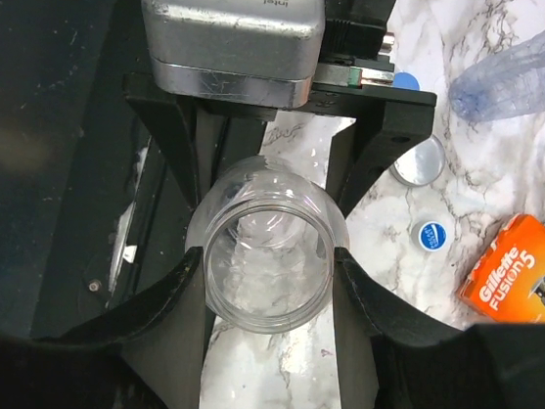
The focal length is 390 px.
Taking depth into account, what's the distance between point column 8, row 162 and point column 114, row 247, in centimetres? Leave out the unit.
12.1
Taking depth into account, what's the distance between point column 59, row 52 and point column 441, row 232, in centimetres? Leave out the unit.
38.8
Taking depth into account, what's the distance between point column 136, row 365 and point column 261, row 225, in centimetres? Leave out the unit.
9.2
